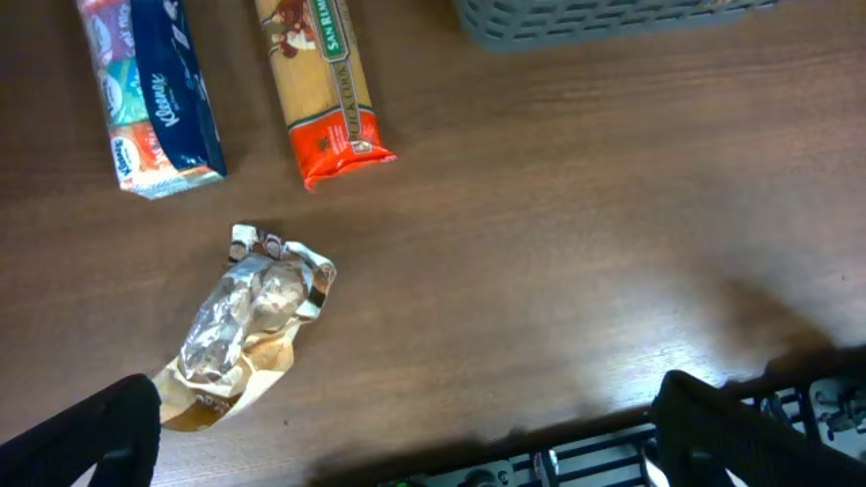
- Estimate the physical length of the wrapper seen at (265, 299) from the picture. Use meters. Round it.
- Maybe 0.18 meters.
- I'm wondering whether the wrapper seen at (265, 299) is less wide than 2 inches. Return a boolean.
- False
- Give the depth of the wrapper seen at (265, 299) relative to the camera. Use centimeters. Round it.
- It's about 36 centimeters away.
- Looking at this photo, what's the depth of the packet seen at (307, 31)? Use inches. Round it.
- The packet seen at (307, 31) sits about 16 inches away.
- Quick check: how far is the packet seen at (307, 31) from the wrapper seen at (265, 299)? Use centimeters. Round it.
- Straight line: 25 centimeters.
